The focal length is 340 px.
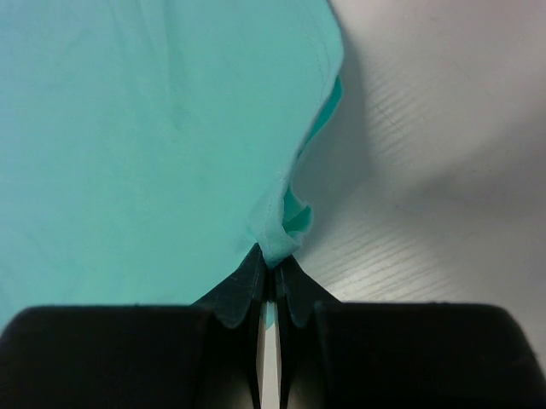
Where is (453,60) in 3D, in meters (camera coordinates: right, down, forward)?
(0.083, -0.066, 0.152)

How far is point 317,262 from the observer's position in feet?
0.673

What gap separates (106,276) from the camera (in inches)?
11.74

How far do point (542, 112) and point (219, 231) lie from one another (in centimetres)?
18.4

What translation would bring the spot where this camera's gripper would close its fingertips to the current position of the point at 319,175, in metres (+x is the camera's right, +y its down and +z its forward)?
(0.030, -0.034, 0.042)

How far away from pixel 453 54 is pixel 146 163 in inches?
7.96

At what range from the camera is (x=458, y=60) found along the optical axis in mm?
151

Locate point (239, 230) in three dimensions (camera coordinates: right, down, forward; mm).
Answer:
(-21, 18, 223)

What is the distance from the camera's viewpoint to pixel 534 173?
14.8cm

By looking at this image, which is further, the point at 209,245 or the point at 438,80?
the point at 209,245

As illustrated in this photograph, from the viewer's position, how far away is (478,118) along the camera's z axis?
0.502 feet

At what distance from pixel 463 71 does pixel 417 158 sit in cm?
4.4

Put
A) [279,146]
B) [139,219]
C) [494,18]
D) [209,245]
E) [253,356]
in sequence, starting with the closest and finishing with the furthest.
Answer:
[253,356] → [494,18] → [279,146] → [209,245] → [139,219]

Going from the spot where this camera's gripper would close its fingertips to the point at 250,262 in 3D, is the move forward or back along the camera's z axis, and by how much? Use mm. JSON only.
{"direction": "back", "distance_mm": 34}

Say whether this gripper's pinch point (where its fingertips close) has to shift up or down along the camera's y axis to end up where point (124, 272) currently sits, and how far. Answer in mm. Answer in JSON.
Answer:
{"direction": "down", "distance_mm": 40}

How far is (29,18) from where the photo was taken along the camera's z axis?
10.56 inches

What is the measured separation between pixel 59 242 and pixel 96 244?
0.179 feet

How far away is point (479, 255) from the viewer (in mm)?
165

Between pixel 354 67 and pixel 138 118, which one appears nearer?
pixel 354 67

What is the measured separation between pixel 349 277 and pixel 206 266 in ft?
0.337

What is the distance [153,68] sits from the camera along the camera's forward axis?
0.739 feet

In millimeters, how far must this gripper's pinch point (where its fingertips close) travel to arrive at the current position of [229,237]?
82

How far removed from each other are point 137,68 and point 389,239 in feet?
0.655

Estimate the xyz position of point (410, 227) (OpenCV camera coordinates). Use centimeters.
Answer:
(7.4, 1.3, 17.6)

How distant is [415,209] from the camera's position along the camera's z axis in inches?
6.82

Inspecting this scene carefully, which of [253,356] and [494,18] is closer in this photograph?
[253,356]

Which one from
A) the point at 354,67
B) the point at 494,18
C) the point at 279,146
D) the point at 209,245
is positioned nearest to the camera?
the point at 494,18
